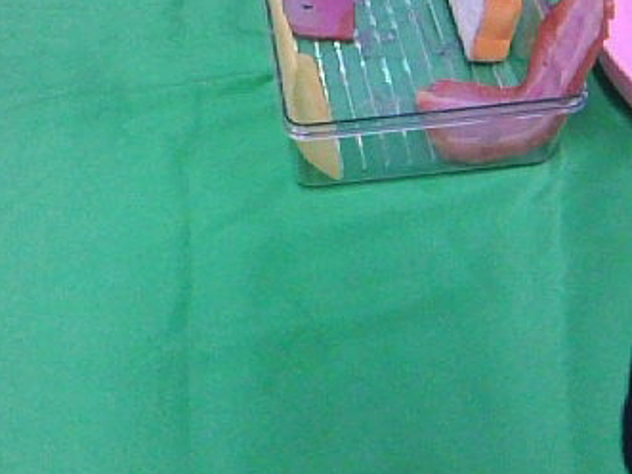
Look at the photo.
- Distance of the point at (337, 88) from the lens, in inches?
- It's about 18.8 in away.
- Which is closer to the camera if you compare the point at (571, 425) and the point at (390, 2)?
- The point at (571, 425) is closer.
- i need the depth for the point at (501, 230)
(Unit: inches)
- About 17.1 in from the camera.
